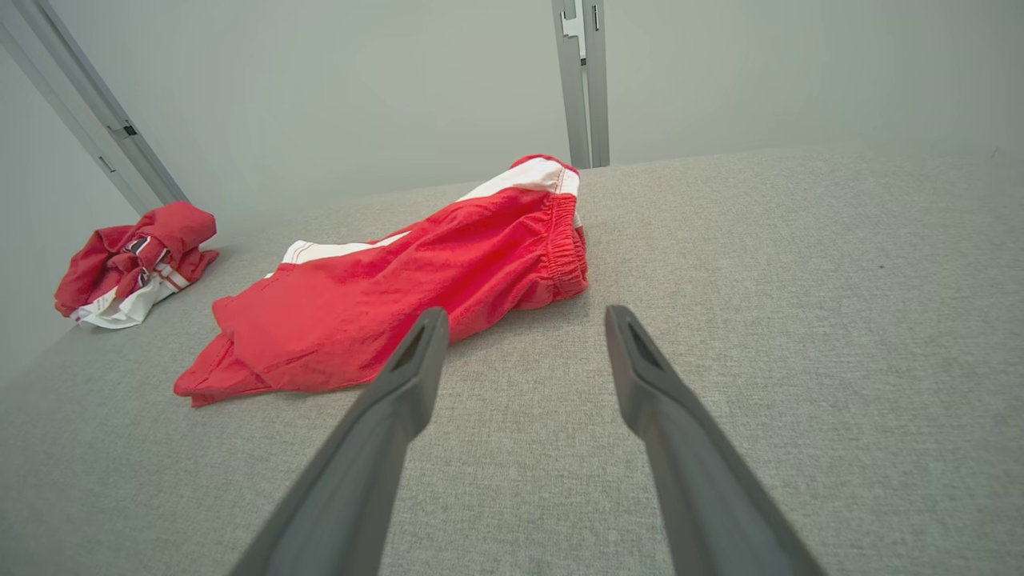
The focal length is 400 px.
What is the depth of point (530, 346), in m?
0.261
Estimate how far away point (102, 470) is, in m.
0.268
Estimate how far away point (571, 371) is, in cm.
24.1
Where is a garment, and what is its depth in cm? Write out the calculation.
Pixel: (485, 261)
Opposite edges: (193, 363), (577, 220)
Size in pixels = sqrt((577 - 193)^2 + (363 - 220)^2) = 410 px
Actual size ≈ 30.8 cm
Distance from the camera = focal length * actual size / size in pixels = 400 * 30.8 / 410 = 30.0 cm
